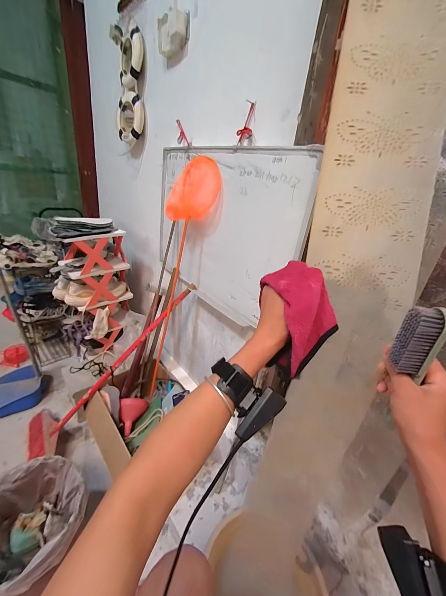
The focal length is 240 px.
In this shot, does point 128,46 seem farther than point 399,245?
Yes

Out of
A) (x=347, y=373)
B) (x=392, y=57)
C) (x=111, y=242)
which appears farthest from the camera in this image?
(x=111, y=242)

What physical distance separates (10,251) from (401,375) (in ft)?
5.002

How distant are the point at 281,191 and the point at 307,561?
988mm

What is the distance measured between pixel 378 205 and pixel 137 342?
0.875 metres

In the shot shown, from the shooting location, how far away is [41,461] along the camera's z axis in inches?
27.95

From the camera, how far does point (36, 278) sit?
3.927 ft

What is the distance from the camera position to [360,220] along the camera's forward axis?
1.066 ft

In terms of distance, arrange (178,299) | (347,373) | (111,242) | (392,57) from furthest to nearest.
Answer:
(111,242), (178,299), (347,373), (392,57)

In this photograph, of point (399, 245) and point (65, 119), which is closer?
point (399, 245)

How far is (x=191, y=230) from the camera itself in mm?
911

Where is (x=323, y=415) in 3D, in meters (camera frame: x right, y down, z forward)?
(0.328, 0.386, 0.790)

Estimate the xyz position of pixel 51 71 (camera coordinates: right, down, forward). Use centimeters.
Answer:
(-137.5, -180.7, 193.2)

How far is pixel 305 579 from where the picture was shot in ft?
2.094

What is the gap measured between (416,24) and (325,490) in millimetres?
1033

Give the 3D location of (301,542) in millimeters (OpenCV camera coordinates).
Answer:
(221, 692, 682)

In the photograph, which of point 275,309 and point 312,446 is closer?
point 275,309

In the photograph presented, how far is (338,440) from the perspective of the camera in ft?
2.517

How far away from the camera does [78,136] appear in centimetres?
212.7

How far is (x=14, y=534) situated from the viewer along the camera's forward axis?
25.80 inches

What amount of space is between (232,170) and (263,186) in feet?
0.397

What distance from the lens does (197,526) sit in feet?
2.562
